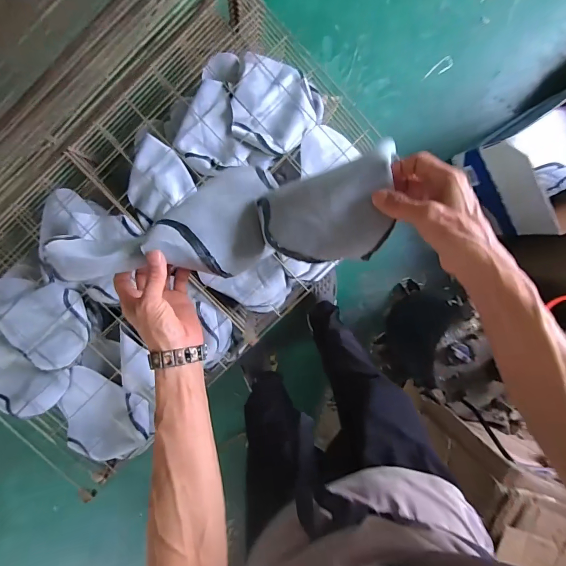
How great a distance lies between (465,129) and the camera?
4.438 feet

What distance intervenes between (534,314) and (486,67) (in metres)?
1.44

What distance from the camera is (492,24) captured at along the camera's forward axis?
1324 millimetres

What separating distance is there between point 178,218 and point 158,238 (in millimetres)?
37

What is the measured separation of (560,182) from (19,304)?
5.590 feet

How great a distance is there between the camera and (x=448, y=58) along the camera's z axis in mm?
1319

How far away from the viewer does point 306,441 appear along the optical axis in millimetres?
585

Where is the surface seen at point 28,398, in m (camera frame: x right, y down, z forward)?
(-0.649, 0.294, 0.904)

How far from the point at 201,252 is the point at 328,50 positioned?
1193mm

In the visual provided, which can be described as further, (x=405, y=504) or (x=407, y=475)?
(x=407, y=475)

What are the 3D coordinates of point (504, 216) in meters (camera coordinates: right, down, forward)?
(0.792, -0.238, 1.267)

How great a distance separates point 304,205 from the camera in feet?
1.34

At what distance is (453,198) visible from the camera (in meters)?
0.33

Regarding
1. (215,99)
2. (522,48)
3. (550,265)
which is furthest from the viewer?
(522,48)

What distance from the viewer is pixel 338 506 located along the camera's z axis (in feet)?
1.56

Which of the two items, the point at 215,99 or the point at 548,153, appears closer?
the point at 215,99

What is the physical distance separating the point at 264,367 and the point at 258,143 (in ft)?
2.63

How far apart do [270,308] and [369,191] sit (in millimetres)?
643

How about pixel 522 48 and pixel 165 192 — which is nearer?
pixel 165 192

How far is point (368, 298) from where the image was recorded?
4.442ft

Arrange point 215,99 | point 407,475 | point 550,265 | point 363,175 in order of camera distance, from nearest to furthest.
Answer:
point 363,175, point 407,475, point 215,99, point 550,265

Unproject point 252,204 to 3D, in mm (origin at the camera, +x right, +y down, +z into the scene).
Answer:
(-42, -109, 491)

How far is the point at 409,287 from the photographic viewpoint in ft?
4.39
